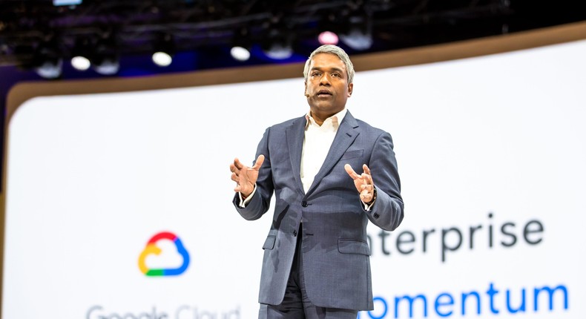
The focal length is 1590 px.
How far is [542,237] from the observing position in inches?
411

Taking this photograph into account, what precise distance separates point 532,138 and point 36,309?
16.5 ft

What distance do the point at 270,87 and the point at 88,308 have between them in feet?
8.00

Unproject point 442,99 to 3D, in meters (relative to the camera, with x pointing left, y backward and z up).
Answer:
(-1.08, -11.50, 0.43)

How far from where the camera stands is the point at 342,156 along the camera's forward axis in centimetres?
538

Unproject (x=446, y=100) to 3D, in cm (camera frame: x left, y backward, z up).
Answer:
(-111, -1146, 43)

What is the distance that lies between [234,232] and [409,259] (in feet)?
5.55

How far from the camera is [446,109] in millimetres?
11437

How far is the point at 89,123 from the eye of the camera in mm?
13758

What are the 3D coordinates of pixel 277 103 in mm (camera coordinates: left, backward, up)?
(126, -12492, 441)

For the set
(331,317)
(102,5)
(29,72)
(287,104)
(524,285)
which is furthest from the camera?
(29,72)

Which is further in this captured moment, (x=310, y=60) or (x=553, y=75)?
(x=553, y=75)

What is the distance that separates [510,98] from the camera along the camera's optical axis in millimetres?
11008

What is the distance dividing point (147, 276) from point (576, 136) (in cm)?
410

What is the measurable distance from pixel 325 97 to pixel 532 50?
5.83m

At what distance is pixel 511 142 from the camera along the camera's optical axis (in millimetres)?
10898

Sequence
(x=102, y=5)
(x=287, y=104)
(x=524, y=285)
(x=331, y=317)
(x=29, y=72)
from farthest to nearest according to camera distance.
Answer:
(x=29, y=72) → (x=102, y=5) → (x=287, y=104) → (x=524, y=285) → (x=331, y=317)

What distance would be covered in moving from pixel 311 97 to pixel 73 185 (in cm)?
846

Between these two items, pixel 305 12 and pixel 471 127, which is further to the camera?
pixel 305 12

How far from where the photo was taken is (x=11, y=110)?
14.7 metres

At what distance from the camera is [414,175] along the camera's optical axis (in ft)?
37.6

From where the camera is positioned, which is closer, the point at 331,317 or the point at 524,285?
the point at 331,317

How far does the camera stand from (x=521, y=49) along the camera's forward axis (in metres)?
11.1
